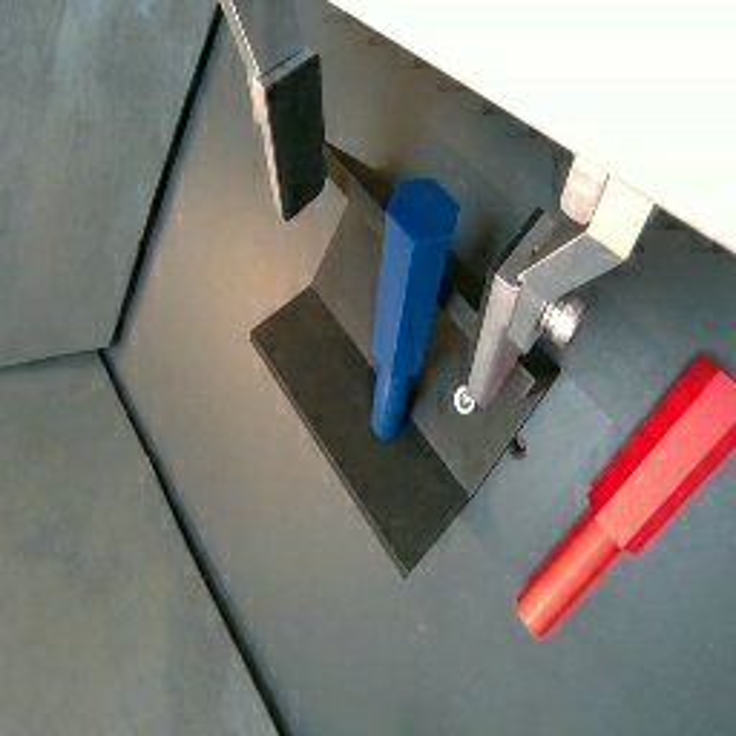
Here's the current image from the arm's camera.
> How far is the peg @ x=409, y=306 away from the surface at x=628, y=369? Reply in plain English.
Estimated: 9.4 centimetres.
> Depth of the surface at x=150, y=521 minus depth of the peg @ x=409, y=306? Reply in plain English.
The gap is 18.2 centimetres.
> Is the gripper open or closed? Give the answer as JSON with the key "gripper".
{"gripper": "open"}
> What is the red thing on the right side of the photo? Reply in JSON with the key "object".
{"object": "a peg with a thick, flat-sided body and a thinner round end"}
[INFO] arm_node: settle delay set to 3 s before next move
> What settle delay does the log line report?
3 s
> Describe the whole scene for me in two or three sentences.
Two metal gripper fingers reach in from the top over a grey surface, with a blue flat-sided piece between them and a dark, flat piece below. A similar red piece is at the right. A plain white shape fills the top right corner, and dark seams divide the grey surface on the left.
